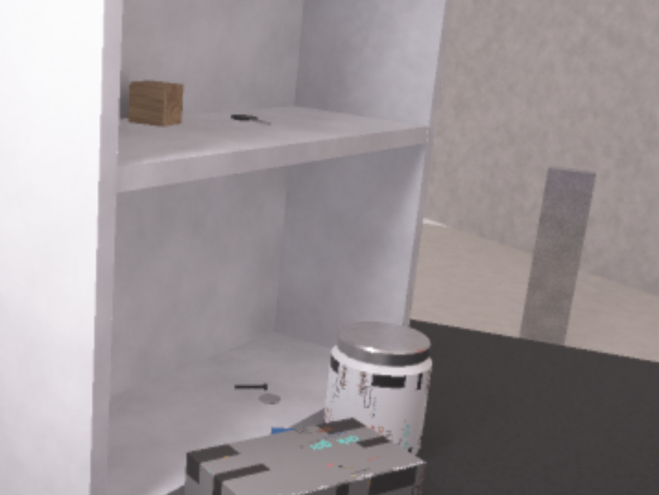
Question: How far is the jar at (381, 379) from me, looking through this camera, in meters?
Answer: approx. 0.829 metres

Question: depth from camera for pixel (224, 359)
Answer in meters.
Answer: approx. 1.024 metres

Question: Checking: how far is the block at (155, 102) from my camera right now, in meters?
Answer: approx. 0.807 metres

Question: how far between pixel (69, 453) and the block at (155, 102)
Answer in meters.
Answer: approx. 0.306 metres

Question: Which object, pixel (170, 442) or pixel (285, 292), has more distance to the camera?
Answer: pixel (285, 292)

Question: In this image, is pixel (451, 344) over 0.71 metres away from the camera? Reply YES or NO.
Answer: YES

